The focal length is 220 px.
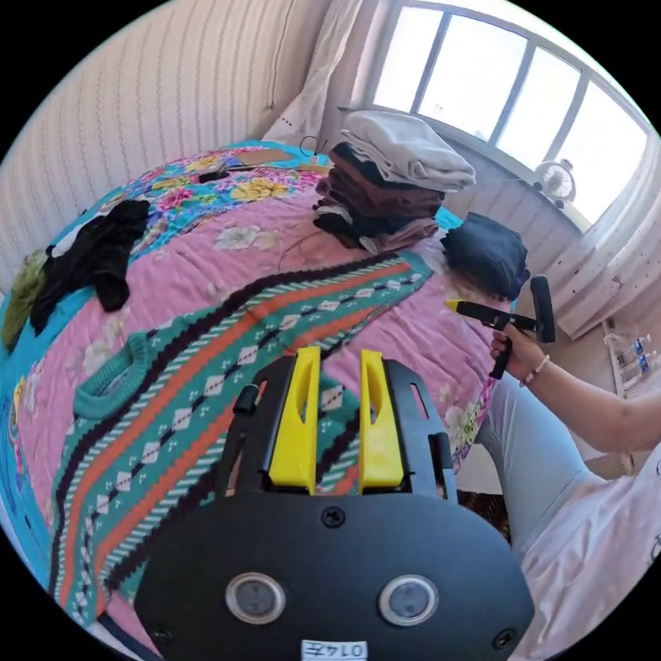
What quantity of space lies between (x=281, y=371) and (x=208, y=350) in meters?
0.253

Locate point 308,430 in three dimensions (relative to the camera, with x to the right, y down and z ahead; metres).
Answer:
(-0.008, 0.036, 0.073)

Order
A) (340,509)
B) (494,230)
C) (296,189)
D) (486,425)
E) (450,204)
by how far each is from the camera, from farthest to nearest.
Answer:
(450,204) → (296,189) → (494,230) → (486,425) → (340,509)

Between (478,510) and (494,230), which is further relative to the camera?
(494,230)

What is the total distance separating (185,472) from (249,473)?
9.56 inches

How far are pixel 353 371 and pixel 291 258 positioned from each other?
0.274 meters

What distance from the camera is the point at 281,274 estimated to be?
1.199ft

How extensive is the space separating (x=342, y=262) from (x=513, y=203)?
3.932 ft

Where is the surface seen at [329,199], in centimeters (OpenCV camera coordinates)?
(-0.6, -35.2, 52.7)

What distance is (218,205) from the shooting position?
0.554 meters

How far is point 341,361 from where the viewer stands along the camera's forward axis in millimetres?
324

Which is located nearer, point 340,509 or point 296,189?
point 340,509

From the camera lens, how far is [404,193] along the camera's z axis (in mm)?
386

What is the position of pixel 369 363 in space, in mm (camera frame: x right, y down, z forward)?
(20, 17, 108)

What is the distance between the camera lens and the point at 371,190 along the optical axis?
1.269 ft

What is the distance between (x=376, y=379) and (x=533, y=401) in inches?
18.04

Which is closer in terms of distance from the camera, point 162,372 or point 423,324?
point 162,372

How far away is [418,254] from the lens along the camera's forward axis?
0.516 metres

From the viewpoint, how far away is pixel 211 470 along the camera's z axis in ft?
0.671

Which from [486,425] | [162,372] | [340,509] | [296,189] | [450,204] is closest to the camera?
[340,509]

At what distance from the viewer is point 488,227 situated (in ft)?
1.649

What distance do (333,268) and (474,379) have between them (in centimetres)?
34.9

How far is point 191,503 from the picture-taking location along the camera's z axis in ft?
0.572
